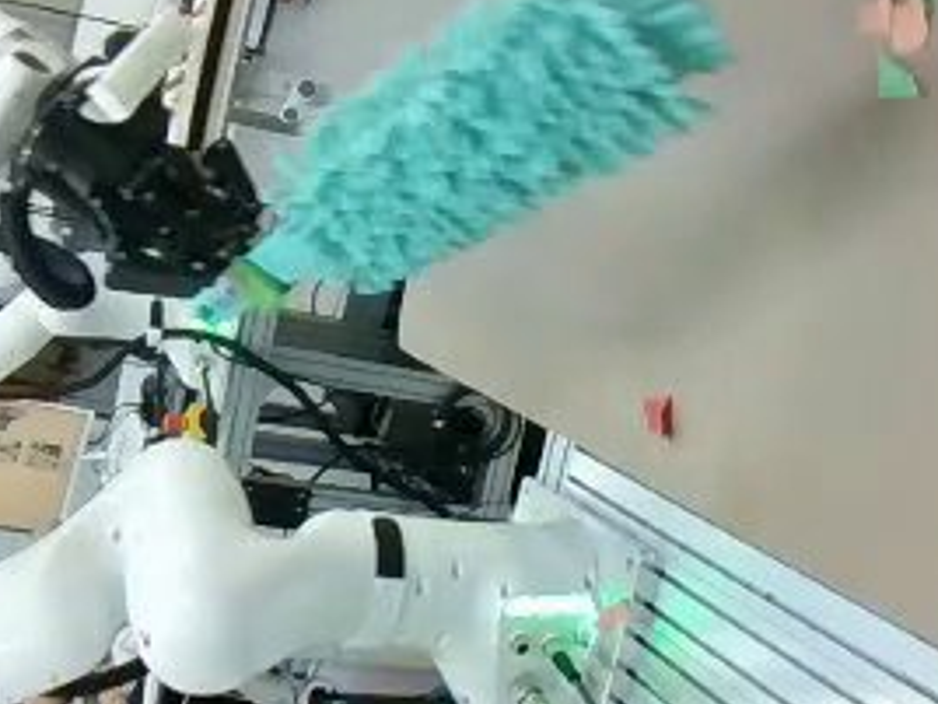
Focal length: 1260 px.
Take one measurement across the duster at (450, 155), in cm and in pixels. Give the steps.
Actual size ≈ 9.9 cm
Edge pixels: (399, 61), (492, 234)
Size in the image = √((492 - 399)² + (234 - 61)²) = 196 px
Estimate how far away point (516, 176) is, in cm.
60.4
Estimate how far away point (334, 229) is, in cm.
66.7
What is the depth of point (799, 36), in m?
0.689
